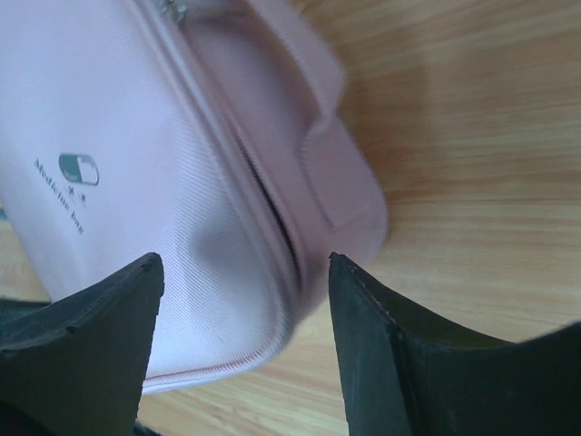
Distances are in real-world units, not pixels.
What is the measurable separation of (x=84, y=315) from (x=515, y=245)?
0.18m

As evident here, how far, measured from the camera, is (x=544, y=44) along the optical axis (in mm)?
160

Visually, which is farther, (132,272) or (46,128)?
(46,128)

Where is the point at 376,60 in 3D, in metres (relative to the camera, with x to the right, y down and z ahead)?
(0.042, -0.078, 0.196)

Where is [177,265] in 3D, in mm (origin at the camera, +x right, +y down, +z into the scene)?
(-47, 20, 158)

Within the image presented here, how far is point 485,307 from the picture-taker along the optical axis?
0.648 ft

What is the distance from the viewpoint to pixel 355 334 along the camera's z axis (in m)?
0.10

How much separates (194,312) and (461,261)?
13.1 cm

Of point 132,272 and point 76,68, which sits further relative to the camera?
point 76,68

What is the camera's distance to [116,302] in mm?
98

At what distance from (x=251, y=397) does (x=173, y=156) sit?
237 millimetres

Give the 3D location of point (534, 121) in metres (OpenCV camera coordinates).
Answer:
(0.100, -0.040, 0.168)

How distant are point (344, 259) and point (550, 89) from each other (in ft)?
0.37

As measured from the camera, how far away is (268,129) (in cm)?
14.8

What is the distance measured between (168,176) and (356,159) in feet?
0.32

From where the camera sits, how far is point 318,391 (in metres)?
0.27

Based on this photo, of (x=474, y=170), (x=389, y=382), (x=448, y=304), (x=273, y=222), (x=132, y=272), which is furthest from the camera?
(x=448, y=304)

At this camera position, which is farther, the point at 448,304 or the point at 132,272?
the point at 448,304

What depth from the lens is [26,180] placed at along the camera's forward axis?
0.732 feet

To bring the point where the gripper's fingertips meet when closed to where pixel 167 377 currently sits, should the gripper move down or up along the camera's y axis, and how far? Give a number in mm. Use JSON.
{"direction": "down", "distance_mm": 60}

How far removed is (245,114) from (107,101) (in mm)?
64

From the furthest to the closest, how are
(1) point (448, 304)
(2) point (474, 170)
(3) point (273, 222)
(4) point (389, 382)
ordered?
(1) point (448, 304) → (2) point (474, 170) → (3) point (273, 222) → (4) point (389, 382)

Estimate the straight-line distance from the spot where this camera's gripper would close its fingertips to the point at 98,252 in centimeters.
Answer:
9.6

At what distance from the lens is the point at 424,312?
0.09m

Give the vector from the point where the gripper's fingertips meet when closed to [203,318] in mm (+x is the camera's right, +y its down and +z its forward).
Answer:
(-17, 24, 10)

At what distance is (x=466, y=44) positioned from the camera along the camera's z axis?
17.4 cm

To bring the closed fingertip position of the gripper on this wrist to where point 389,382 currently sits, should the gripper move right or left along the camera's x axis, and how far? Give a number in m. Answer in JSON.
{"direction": "right", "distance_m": 0.038}
